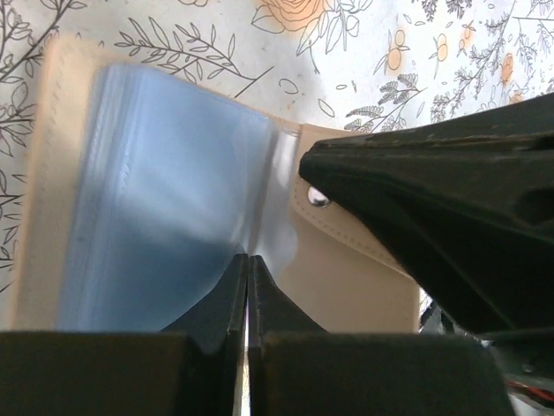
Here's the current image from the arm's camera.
What is the distance between the spot at column 392, row 158 and the spot at column 516, row 267, measured point to point (mm)? Just the number. 42
What is the distance between the spot at column 216, row 276 and the spot at column 369, row 67, measured point to point (mm)? Just the number. 125
What is the distance between the spot at column 33, row 176 and the spot at column 355, row 342, measured point to point (mm)? Just the number. 106
depth check: the spot at column 33, row 176 beyond the spot at column 369, row 67? no
From the camera, how far is the spot at column 216, row 276 (mm)? Just the number. 142
Which would the camera see as farther away: the spot at column 355, row 342 or the spot at column 507, row 159? spot at column 507, row 159
Please tell me the depth of the spot at column 392, row 158 as seen from the camera. Use mm. Just the number. 107
How far is the spot at column 516, row 267 from me, looking through this camera (mm)? Just the number. 100
